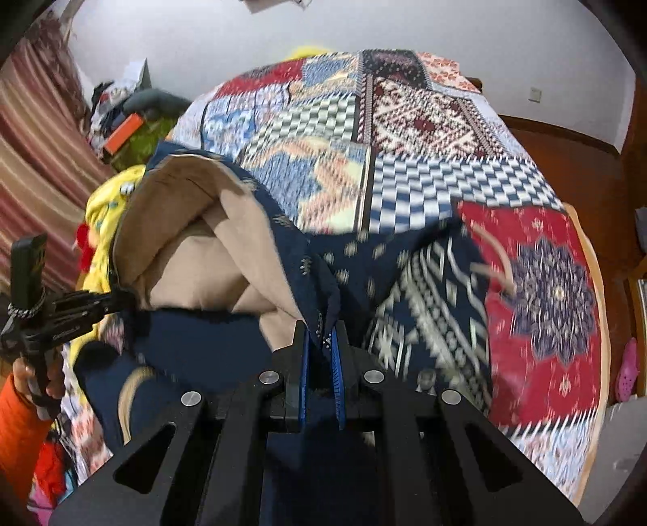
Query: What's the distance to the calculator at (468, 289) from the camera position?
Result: There isn't a calculator in this view.
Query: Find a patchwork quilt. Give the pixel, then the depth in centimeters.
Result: (425, 121), 31.5 centimeters
